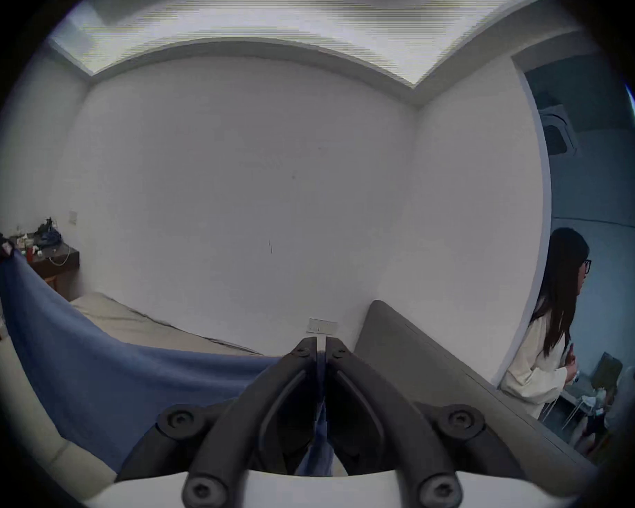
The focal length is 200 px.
The scene depth at point (277, 298) is 1.063 m.
Point (347, 330) has a depth from the camera of 1.155 m.
The estimated depth of point (271, 263) from the camera is 1.035 m.
Point (223, 118) is at a depth of 0.881 m.
The scene depth at point (391, 271) is 1.107 m.
The distance from the camera to point (157, 253) is 0.915 m.
